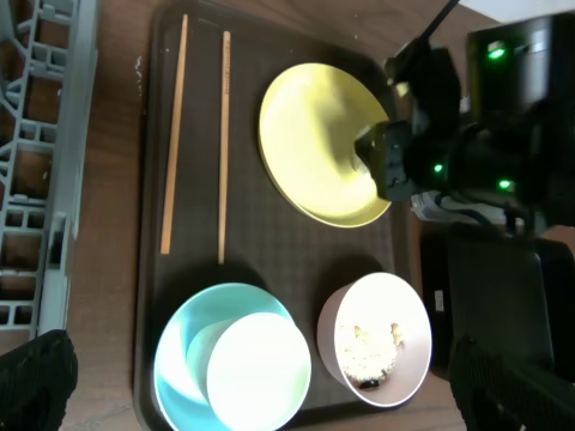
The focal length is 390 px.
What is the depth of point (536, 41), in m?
0.219
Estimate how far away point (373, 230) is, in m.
0.441
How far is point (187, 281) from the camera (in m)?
0.333
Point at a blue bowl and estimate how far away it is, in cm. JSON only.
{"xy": [234, 299], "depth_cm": 30.2}
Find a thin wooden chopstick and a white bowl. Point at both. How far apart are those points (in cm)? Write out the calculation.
Thin wooden chopstick: pixel (182, 41), depth ≈ 37.8 cm
White bowl: pixel (380, 298), depth ≈ 40.2 cm
Offset across the image ≈ 32.5 cm
Depth offset = 40.2 - 37.8 = 2.4 cm
Straight-line distance = sqrt(offset across the image^2 + depth offset^2) = sqrt(32.5^2 + 2.4^2) = 32.6 cm
